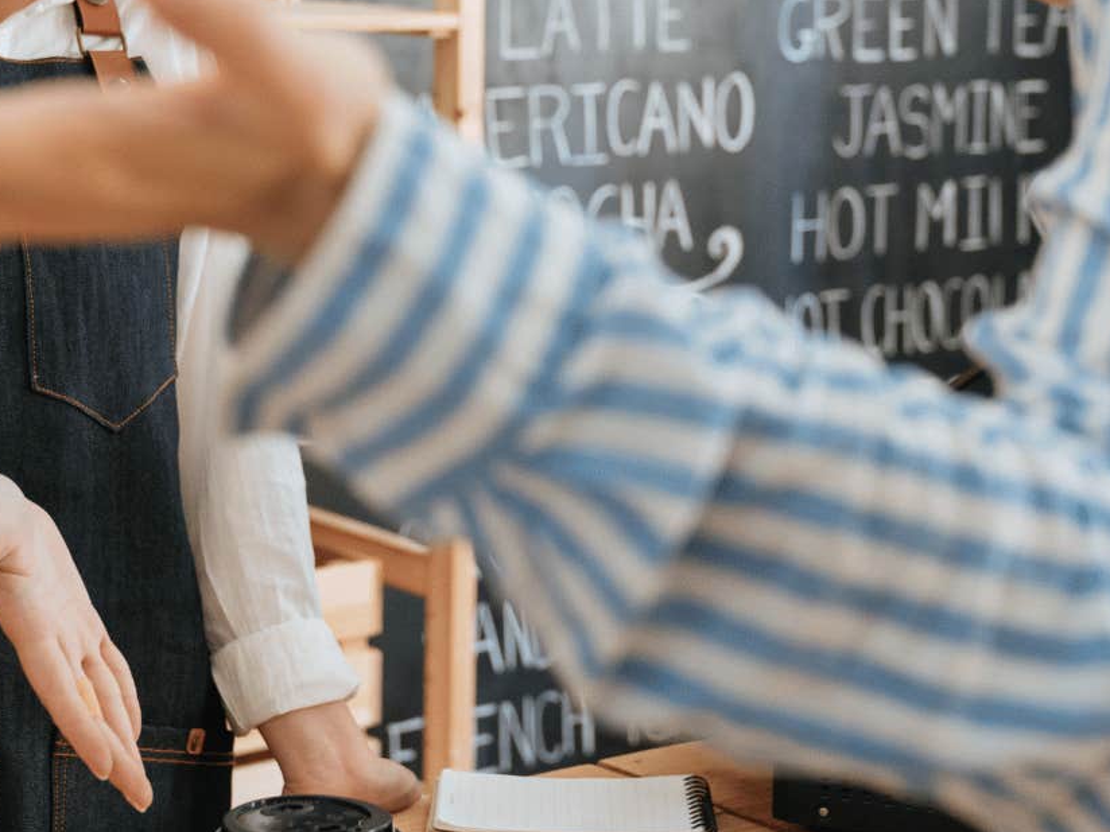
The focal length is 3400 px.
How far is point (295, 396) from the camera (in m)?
1.099
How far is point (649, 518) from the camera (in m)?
1.090
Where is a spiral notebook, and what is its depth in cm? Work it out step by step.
Location: (573, 815)
Edges: (431, 812), (715, 817)
Apparent size = sqrt((715 - 431)**2 + (817 - 812)**2) = 284 px
Real size ~ 15.3 cm
Distance from the camera = focal length * real size / apparent size = 3400 * 15.3 / 284 = 183.2 cm
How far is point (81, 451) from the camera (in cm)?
207.4
